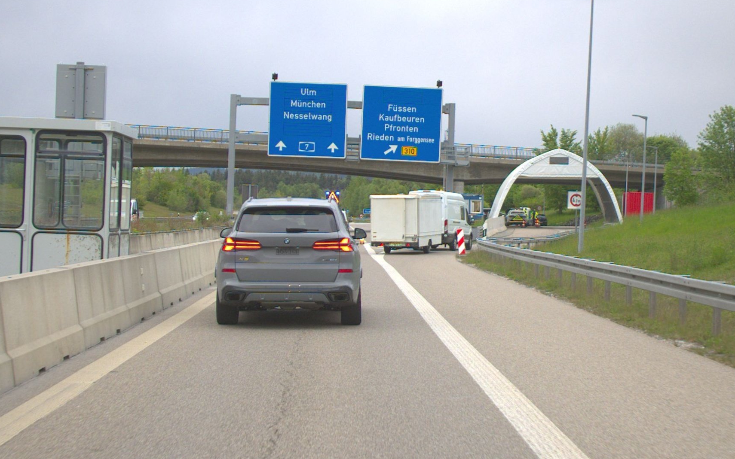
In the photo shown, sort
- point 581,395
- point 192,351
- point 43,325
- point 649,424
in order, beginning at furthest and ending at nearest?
point 192,351 > point 43,325 > point 581,395 > point 649,424

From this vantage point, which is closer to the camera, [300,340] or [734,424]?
[734,424]

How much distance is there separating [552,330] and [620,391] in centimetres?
685

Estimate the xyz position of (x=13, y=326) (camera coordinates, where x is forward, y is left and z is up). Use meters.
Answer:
(12.52, 3.01, -0.82)

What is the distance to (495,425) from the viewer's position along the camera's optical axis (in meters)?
10.7

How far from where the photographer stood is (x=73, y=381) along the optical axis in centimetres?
1325

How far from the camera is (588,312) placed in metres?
23.4

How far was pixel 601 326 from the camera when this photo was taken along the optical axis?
2046 cm

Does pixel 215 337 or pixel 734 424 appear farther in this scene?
pixel 215 337

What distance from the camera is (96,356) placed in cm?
1567

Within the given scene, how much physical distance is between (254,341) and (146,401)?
18.9 feet

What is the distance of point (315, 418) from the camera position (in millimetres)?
11011

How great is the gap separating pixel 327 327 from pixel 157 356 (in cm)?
462

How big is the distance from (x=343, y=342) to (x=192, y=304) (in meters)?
7.59

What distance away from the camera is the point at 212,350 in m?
16.3

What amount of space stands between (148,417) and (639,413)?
149 inches

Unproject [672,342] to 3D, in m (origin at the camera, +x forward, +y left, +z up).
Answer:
(18.27, -3.79, -1.40)

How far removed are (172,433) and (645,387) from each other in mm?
4925

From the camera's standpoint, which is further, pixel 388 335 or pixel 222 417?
pixel 388 335

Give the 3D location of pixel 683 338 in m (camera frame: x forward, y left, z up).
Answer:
(18.96, -4.07, -1.40)

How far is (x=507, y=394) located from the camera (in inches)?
496

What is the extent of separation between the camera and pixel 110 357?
609 inches

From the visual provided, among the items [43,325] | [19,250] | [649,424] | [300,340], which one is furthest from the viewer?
[19,250]
